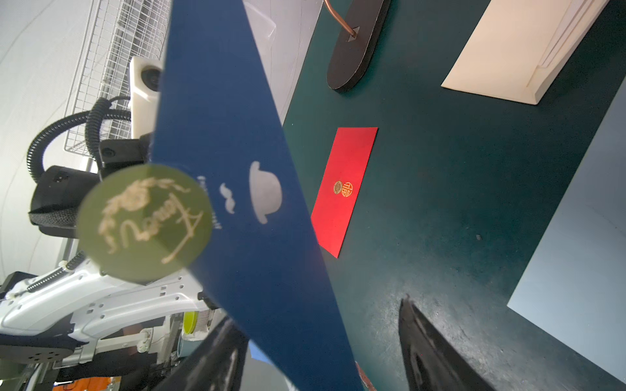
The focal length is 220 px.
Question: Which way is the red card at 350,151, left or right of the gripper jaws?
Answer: right

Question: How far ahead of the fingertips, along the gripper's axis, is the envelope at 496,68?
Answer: roughly 22.0 centimeters

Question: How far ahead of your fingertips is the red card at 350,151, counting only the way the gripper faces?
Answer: roughly 33.0 centimeters

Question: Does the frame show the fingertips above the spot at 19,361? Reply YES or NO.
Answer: YES

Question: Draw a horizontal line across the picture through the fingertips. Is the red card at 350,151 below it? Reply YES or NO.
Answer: NO

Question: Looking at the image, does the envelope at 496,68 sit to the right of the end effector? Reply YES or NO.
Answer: YES

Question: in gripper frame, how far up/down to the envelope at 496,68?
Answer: 9.4 centimeters up

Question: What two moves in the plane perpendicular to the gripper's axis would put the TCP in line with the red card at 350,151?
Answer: 5.8 centimeters to the right / 3.0 centimeters down

